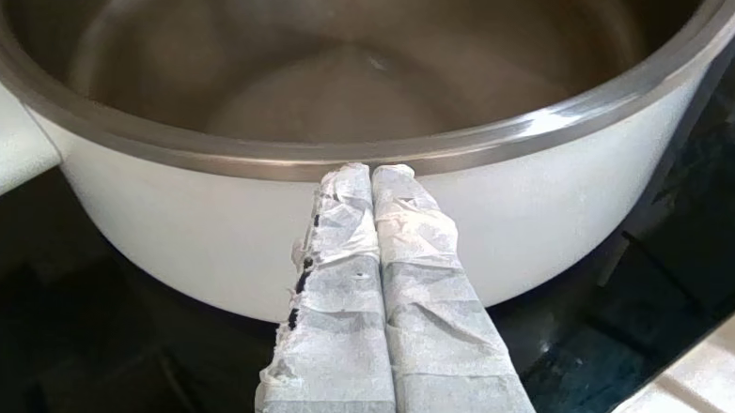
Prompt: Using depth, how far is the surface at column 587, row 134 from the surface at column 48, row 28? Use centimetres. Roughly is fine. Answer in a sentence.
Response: A string stretched from the surface at column 587, row 134 to the surface at column 48, row 28 would measure 25 cm.

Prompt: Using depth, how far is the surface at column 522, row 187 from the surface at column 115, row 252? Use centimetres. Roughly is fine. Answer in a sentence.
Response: A string stretched from the surface at column 522, row 187 to the surface at column 115, row 252 would measure 19 cm.

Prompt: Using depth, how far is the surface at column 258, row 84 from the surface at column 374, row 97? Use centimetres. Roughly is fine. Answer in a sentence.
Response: A string stretched from the surface at column 258, row 84 to the surface at column 374, row 97 would measure 7 cm.

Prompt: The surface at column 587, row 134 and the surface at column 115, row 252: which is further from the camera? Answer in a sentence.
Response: Of the surface at column 587, row 134 and the surface at column 115, row 252, the more remote from the camera is the surface at column 115, row 252.

